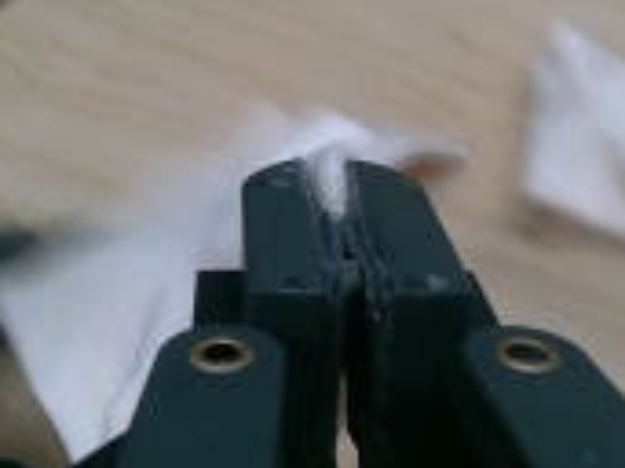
Operator: pixel 458,367 vs pixel 498,53, which is further away
Robot: pixel 498,53
Operator: Can you tell if pixel 480,104 is more than 30 inches away from the camera?
Robot: no
Operator: In this image, is pixel 466,224 over 20 inches away from the camera?
Robot: no
Operator: I'd like the distance from the camera to pixel 82,191. In inches, please. Digits only.
Robot: 13.3
Operator: how far away is pixel 568,407 from the camera in this shot
In inches, please. Digits only.
Robot: 2.5
